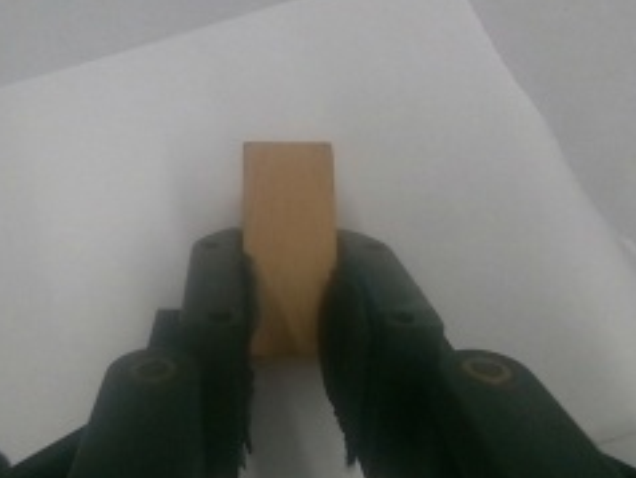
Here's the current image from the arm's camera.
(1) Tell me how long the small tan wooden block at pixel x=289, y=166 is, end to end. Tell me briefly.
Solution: Around 1.3 inches long.
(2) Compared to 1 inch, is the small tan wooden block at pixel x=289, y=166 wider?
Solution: No.
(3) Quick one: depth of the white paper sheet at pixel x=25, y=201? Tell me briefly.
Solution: It's roughly 4.6 inches from the lens.
